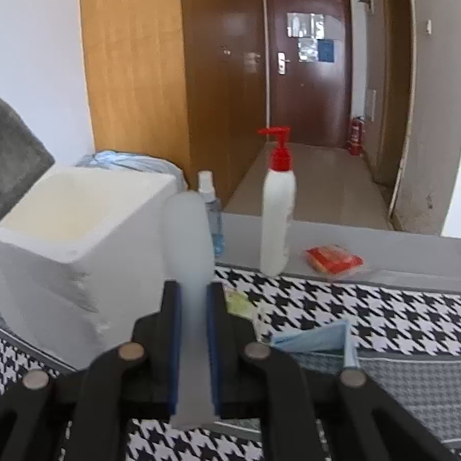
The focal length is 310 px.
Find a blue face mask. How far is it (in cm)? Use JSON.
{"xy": [313, 342], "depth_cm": 28.3}
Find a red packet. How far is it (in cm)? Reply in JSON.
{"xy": [335, 260], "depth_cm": 39.9}
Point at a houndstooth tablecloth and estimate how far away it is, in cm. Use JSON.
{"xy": [371, 313], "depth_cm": 33.0}
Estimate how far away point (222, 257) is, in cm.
46.8
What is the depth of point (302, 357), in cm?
29.0
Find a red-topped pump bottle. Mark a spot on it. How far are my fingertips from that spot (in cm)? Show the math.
Where the fingertips would meet: pixel (195, 296), depth ≈ 12.9 cm
Red-topped pump bottle: pixel (276, 220), depth ≈ 37.9 cm
Forward = object depth - fingertip depth = 37.9 - 12.9 = 25.0 cm
Right of the fingertips ≈ 10.3 cm
Down from the fingertips ≈ -2.4 cm
Distance = √(forward² + right² + down²) = √(25.0² + 10.3² + (-2.4)²) = 27.1 cm
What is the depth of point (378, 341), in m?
0.289
